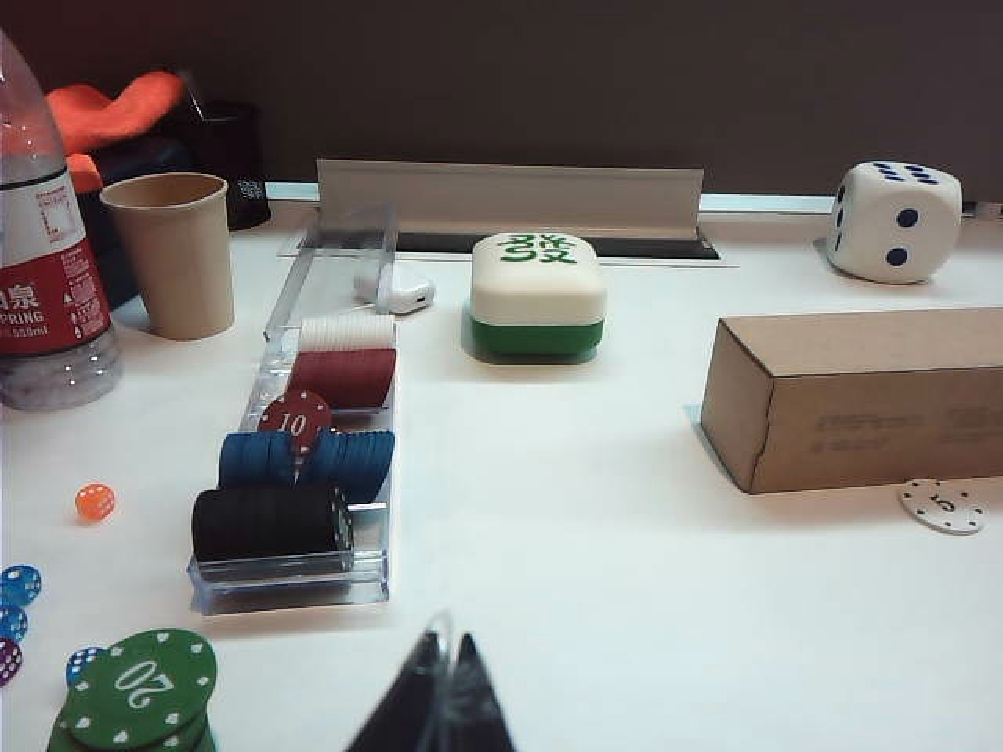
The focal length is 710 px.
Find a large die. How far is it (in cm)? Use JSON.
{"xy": [897, 210], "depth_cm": 56.6}
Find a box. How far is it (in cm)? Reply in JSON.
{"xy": [823, 400], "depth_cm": 33.4}
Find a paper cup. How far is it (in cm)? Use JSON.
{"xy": [168, 215], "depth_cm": 43.2}
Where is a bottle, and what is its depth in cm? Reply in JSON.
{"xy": [60, 364], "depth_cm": 39.4}
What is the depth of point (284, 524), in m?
0.276
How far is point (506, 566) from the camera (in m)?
0.310
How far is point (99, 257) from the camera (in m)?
0.460
